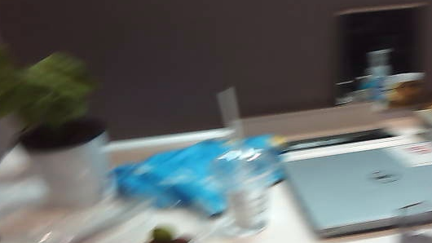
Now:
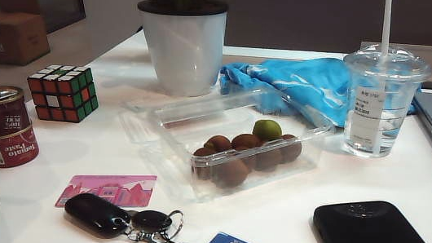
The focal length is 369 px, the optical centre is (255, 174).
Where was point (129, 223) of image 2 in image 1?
out of view
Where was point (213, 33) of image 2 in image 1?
[94, 154]
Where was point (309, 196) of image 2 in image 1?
out of view
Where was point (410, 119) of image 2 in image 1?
[280, 187]
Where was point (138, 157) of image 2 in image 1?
out of view
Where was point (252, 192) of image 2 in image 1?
out of view
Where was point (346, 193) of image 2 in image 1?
out of view
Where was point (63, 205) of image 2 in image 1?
out of view
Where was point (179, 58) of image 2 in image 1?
[70, 179]
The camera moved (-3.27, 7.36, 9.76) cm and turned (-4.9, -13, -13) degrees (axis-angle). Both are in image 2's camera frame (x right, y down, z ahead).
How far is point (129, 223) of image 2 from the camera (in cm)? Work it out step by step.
Same point in image 1: out of view, so can't triangulate
Depth by eye ≈ 31.9 cm
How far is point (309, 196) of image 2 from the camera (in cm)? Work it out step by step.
Same point in image 1: out of view, so can't triangulate
Depth by eye ≈ 37.3 cm
